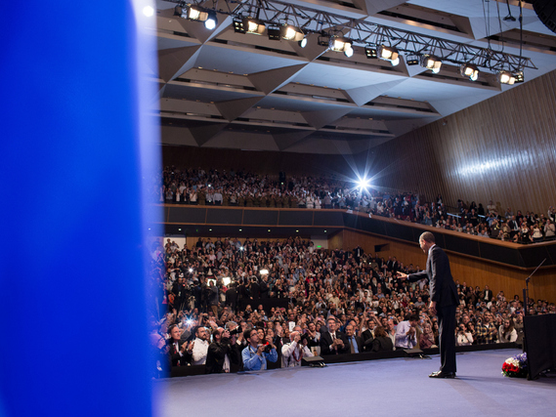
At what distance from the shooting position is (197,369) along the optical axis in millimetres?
5271

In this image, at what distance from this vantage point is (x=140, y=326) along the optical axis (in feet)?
10.8

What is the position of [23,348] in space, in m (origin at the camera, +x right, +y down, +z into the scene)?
(-1.52, 0.83, 2.76)

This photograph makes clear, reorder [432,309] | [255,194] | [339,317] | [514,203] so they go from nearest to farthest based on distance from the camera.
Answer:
[432,309] → [339,317] → [514,203] → [255,194]

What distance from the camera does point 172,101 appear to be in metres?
19.8

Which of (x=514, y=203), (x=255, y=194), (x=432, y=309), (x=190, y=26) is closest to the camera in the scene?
(x=432, y=309)

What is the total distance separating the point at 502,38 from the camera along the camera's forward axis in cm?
1345

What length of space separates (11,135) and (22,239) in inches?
26.2

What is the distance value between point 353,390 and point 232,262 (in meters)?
12.0

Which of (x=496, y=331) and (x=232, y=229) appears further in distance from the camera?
(x=232, y=229)

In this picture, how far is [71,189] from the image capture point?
3136mm

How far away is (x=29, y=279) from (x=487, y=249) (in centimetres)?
1597

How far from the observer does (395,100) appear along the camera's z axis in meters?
20.0

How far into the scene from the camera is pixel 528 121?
53.9 feet

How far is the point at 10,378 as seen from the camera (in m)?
2.69

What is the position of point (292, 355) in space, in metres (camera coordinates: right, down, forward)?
(0.19, 1.93, 6.09)

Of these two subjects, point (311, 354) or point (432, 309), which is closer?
point (432, 309)

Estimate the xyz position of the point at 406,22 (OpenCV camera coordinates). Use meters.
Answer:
(3.43, -4.98, 12.53)

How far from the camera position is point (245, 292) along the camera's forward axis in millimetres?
13240

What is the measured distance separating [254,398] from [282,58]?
509 inches

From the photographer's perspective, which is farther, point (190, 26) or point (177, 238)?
point (177, 238)

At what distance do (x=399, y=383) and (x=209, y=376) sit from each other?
6.55 feet

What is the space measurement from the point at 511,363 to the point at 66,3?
478 cm
